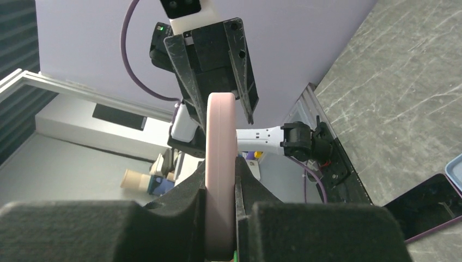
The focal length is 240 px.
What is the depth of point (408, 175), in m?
0.432
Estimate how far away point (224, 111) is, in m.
0.113
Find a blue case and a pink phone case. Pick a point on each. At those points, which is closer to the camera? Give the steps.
Blue case: at (451, 166), depth: about 37.0 cm
Pink phone case: at (222, 142), depth: about 10.6 cm
Comparison: 10.6 < 37.0
Closer: pink phone case
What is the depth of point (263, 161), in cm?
103.4
